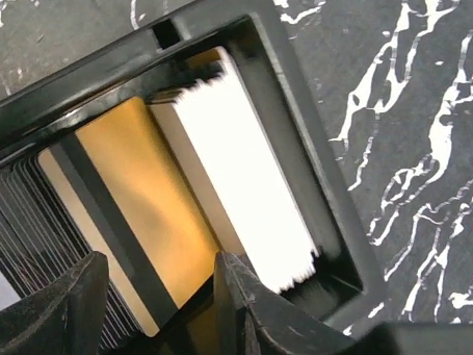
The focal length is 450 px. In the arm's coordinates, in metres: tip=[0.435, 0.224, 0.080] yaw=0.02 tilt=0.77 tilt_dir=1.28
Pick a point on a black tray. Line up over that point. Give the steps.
Black tray: pixel (0, 127)
Going straight down, the gripper lands at: (137, 240)
Gap right in the picture: about -0.045 m
Gap up in the picture: about 0.043 m
Picture right, in the arm's axes = (cos(yaw), sin(yaw)) = (cos(0.02), sin(0.02)) = (1.000, 0.020)
Picture up, in the arm's axes = (-sin(yaw), cos(yaw)) = (-0.020, 1.000)
Move = gap right * picture right + gap up * picture up = -0.045 * (1.000, 0.020) + 0.043 * (-0.020, 1.000) = (-0.046, 0.042) m
Target = tip + move = (0.435, 0.224) + (-0.046, 0.042) = (0.389, 0.266) m
Distance to move = sqrt((-0.046)^2 + 0.042^2) = 0.062 m
Already lined up (within 0.02 m)? 0.062 >= 0.02, so no
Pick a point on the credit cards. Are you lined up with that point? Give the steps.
Credit cards: pixel (146, 198)
Going straight down, the gripper lands at: (137, 240)
Gap right in the picture: about 0.004 m
Gap up in the picture: about 0.017 m
Picture right, in the arm's axes = (cos(yaw), sin(yaw)) = (cos(0.02), sin(0.02)) = (1.000, 0.020)
Picture up, in the arm's axes = (-sin(yaw), cos(yaw)) = (-0.020, 1.000)
Move = gap right * picture right + gap up * picture up = 0.004 * (1.000, 0.020) + 0.017 * (-0.020, 1.000) = (0.004, 0.017) m
Target = tip + move = (0.435, 0.224) + (0.004, 0.017) = (0.439, 0.241) m
Distance to move = sqrt(0.004^2 + 0.017^2) = 0.017 m
Lined up (within 0.02 m)? 0.017 < 0.02, so yes
